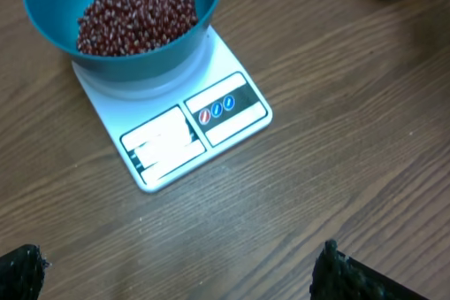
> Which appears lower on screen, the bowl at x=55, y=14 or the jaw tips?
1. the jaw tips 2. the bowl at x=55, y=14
1
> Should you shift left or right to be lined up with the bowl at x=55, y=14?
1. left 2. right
1
